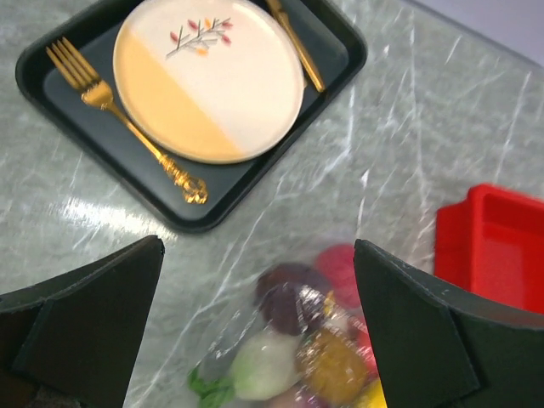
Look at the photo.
Query: which is deeper pixel x=190, y=65 or pixel x=427, y=336
1. pixel x=190, y=65
2. pixel x=427, y=336
Result: 1
Query: which of pixel x=518, y=146 and pixel x=342, y=204 does the camera see from farther away
1. pixel x=342, y=204
2. pixel x=518, y=146
Result: 2
Query: From the camera, how far is pixel x=37, y=37?
1. 188 millimetres
2. 107 millimetres
3. 331 millimetres
Result: 3
Query: does pixel x=126, y=216 sit further than 770 millimetres away from the lens
1. No
2. Yes
Result: 1
Query: How far is pixel x=190, y=65 located from pixel x=126, y=216?
1. 178 millimetres
2. 669 millimetres
3. 345 millimetres
Result: 1
Query: Checking: how far is pixel x=31, y=61 from my camera right now?
1. 307 millimetres
2. 64 millimetres
3. 141 millimetres
Result: 1
Query: What's the 3D distance pixel x=427, y=336 to pixel x=37, y=37?
1. 421 millimetres
2. 591 millimetres
Result: 1
Query: how far away is pixel x=342, y=204 from pixel x=518, y=146
1. 153 millimetres
2. 336 millimetres
Result: 2
